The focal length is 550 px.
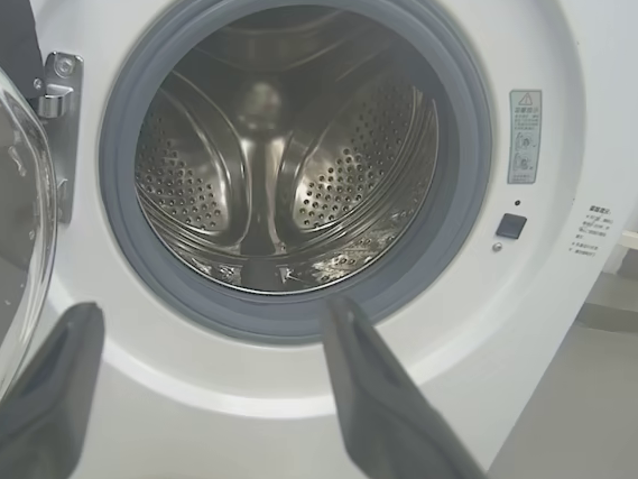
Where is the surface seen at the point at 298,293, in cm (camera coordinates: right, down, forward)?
(-2.0, 5.1, 53.2)

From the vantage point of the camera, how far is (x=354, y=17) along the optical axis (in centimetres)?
44.9

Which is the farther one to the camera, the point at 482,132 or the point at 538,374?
the point at 538,374

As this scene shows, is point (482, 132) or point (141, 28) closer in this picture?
point (141, 28)

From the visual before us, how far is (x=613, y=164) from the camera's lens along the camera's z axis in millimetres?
478

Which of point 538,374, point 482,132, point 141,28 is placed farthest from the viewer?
point 538,374

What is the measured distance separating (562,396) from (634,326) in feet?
1.569

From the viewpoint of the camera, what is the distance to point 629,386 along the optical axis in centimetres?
125.8

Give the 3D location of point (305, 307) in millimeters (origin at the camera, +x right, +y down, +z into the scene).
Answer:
(-14, 64, 533)

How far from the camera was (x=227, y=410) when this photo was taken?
0.536 metres

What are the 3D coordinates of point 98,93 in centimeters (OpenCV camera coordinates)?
(-16.0, -10.7, 38.3)

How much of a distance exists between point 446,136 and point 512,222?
0.329 feet

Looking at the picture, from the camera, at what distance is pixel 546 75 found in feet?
1.465

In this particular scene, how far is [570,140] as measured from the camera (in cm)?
47.1

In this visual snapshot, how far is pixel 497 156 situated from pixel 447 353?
192mm

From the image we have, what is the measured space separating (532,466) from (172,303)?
72.1cm

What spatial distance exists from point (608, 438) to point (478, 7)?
0.930 metres

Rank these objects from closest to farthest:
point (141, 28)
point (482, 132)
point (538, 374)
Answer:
point (141, 28) < point (482, 132) < point (538, 374)

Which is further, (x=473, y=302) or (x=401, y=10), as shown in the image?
(x=473, y=302)

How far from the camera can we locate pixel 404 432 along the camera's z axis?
7.9 centimetres

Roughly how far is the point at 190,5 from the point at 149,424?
38.2cm

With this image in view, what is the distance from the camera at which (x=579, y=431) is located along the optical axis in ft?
3.521

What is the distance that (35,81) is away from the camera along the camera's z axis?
1.046 ft
